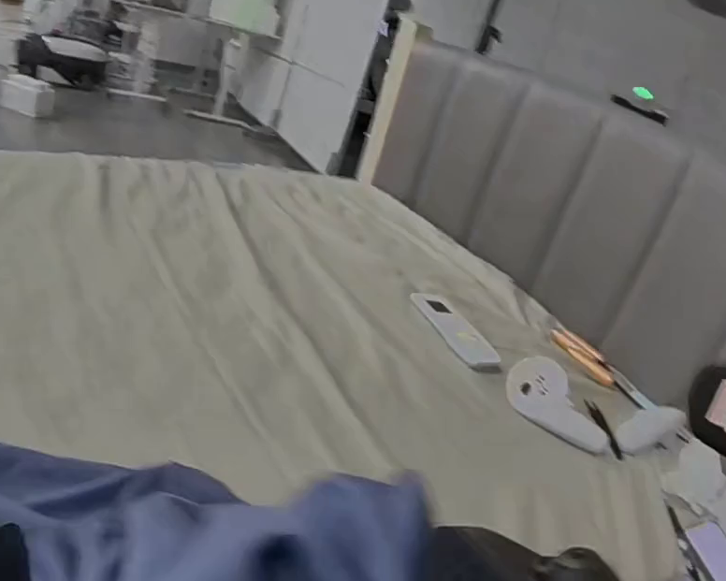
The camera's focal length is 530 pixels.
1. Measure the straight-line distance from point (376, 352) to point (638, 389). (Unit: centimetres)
42.6 cm
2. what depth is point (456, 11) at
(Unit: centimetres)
812.6 cm
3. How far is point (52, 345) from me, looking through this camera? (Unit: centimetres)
40.7 cm
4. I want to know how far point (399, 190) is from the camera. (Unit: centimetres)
109.4 cm
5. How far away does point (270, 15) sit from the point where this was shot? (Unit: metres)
3.372 m
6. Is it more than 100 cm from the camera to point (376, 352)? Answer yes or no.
No
